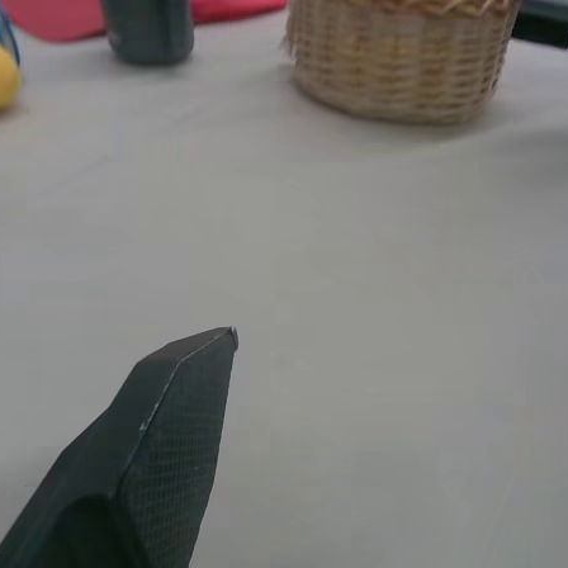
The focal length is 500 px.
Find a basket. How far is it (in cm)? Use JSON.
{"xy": [394, 60], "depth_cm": 37.4}
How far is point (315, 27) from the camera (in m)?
0.39
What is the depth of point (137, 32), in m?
0.42
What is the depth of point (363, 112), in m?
0.41
